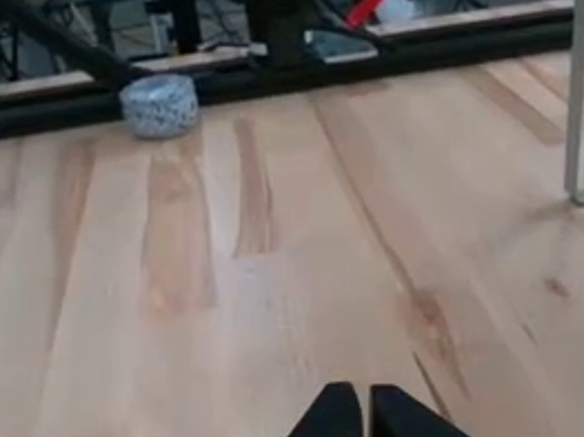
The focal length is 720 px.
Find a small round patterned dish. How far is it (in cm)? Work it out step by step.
Pixel: (160, 96)
Edge pixels: (123, 114), (197, 99)
Span in pixels = sqrt((197 - 123)^2 + (114 - 99)^2) = 76 px
Physical span: about 6.2 cm
Distance from the camera = focal length * physical span / span in pixels = 720 * 6.2 / 76 = 58.7 cm
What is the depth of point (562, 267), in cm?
38.0
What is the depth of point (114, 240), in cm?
46.1
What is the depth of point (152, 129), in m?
0.595
